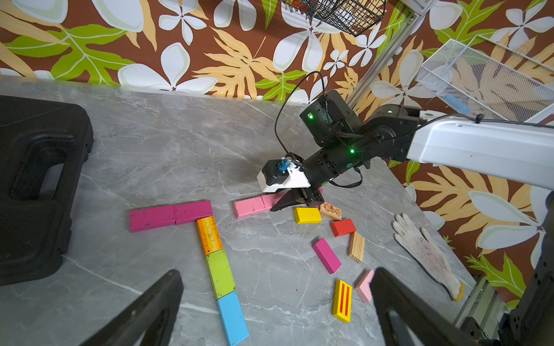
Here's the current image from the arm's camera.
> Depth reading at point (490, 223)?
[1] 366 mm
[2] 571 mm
2
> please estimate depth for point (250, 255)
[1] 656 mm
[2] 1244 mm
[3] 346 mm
3
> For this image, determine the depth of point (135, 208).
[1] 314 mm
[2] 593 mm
1
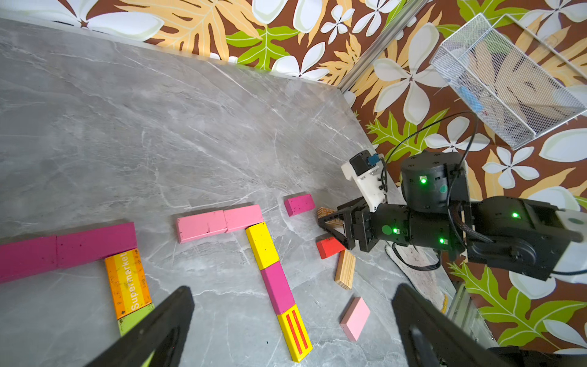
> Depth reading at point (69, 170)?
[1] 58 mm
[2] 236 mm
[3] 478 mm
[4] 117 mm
2
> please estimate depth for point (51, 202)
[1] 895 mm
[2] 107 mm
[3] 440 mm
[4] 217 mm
4
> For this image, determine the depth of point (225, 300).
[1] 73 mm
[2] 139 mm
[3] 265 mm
3
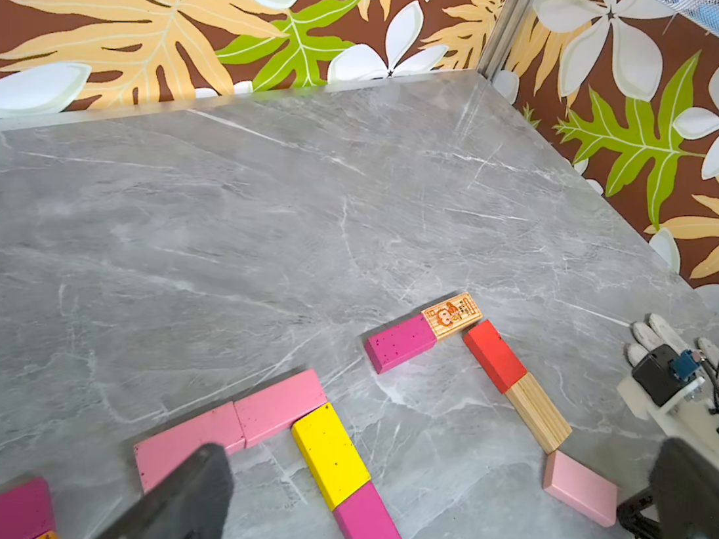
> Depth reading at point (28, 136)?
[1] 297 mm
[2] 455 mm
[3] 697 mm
2
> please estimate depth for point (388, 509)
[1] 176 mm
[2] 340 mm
2
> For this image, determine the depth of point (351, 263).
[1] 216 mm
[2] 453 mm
2
